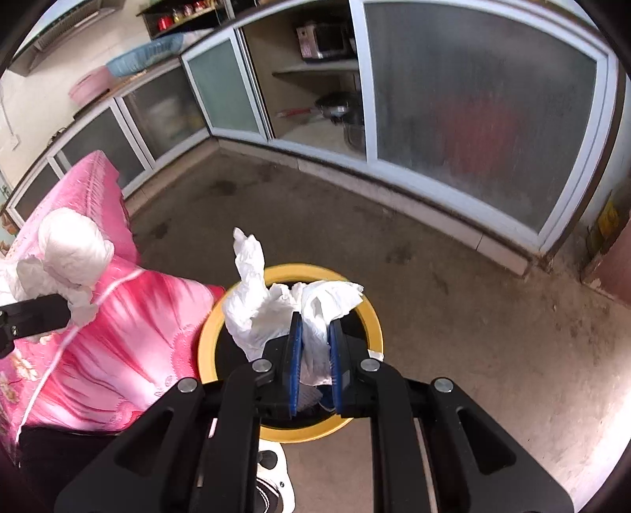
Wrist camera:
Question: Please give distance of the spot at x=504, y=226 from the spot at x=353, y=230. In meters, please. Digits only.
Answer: 0.476

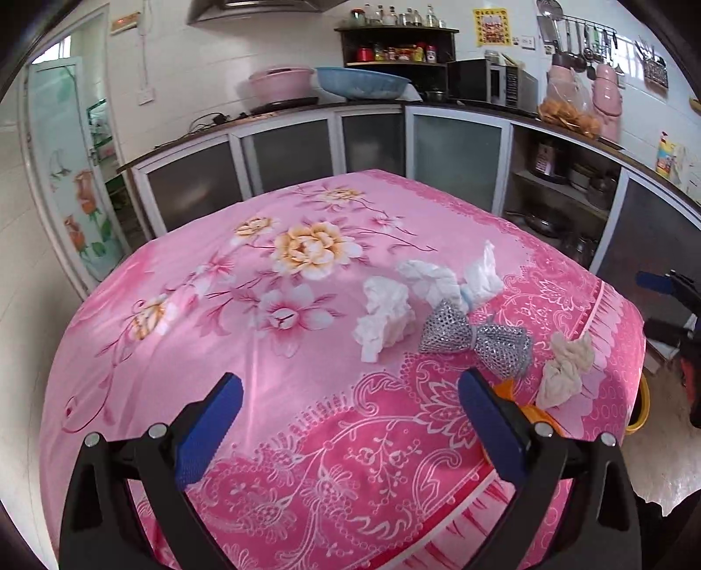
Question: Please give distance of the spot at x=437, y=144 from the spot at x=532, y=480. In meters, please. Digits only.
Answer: 1.474

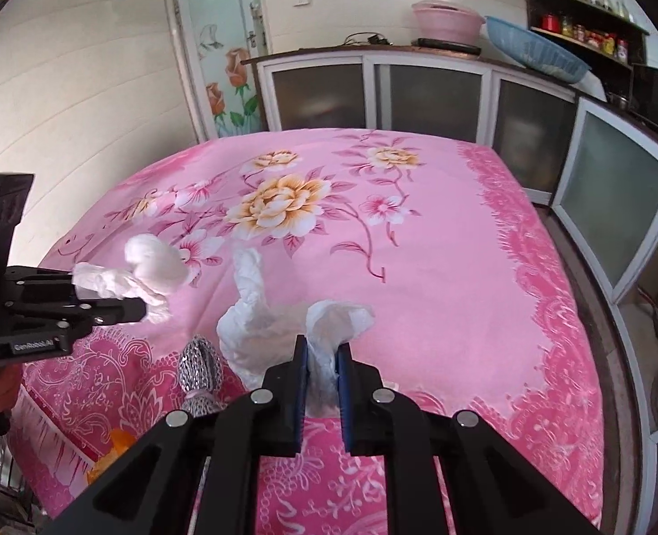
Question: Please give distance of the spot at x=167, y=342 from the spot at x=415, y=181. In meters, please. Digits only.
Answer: 0.360

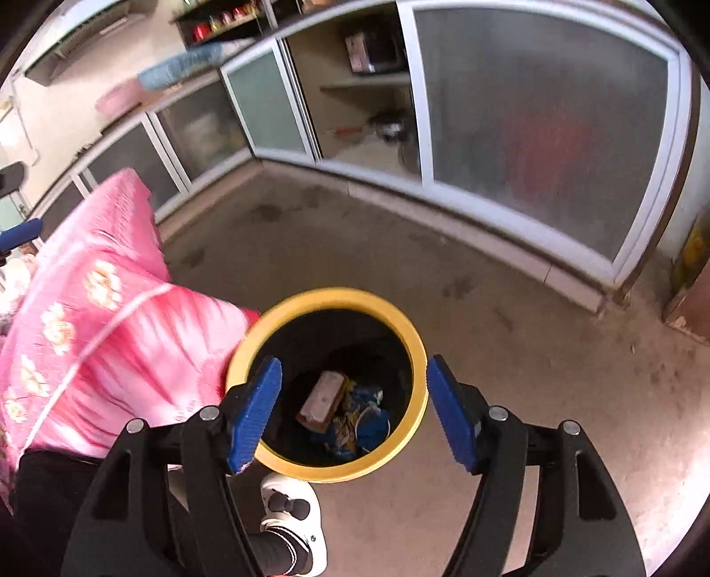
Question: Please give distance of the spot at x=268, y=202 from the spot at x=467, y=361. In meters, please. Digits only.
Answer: 1.081

